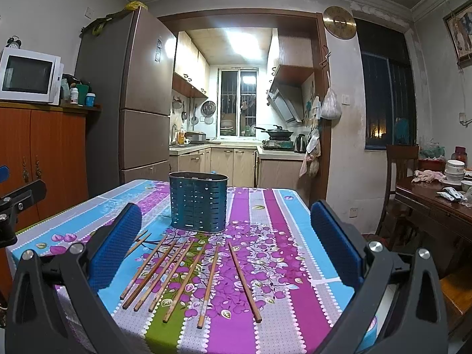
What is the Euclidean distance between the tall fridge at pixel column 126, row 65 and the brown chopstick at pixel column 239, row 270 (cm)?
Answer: 117.9 cm
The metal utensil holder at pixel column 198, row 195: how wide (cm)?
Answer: 14.0 cm
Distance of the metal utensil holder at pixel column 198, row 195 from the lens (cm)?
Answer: 47.6 cm
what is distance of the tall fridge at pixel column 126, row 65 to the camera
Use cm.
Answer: 103.4 cm
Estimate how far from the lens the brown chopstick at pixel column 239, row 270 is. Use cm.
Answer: 32.8 cm
